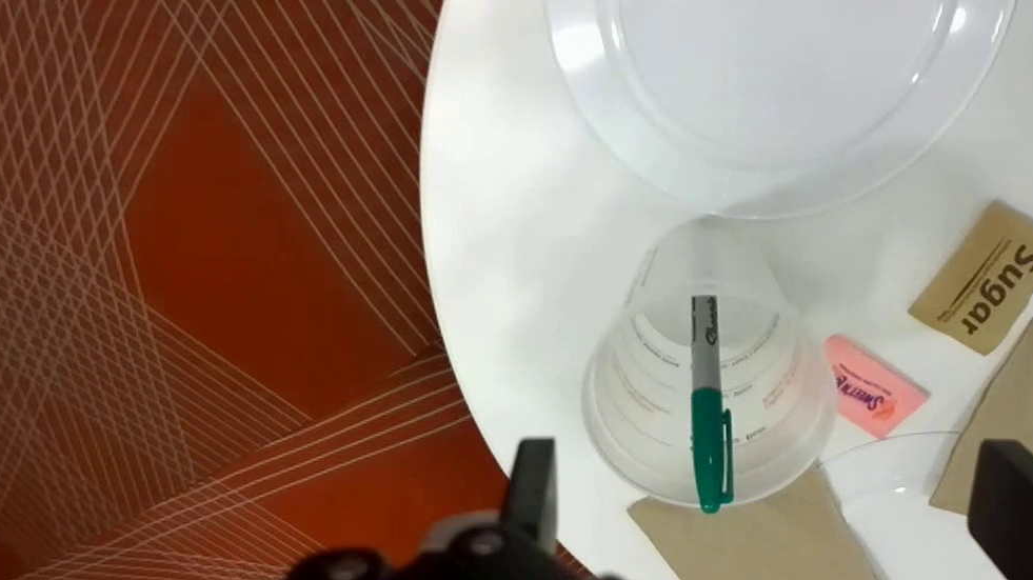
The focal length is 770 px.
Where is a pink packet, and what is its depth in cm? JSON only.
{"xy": [874, 387], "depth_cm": 40.0}
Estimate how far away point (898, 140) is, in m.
0.34
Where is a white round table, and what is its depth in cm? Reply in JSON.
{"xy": [496, 263], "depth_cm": 39.3}
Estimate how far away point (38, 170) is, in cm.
71.5
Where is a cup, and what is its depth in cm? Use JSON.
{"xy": [628, 416], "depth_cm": 33.2}
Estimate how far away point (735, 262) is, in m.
0.32
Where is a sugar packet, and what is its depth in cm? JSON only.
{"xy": [990, 276], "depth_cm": 36.1}
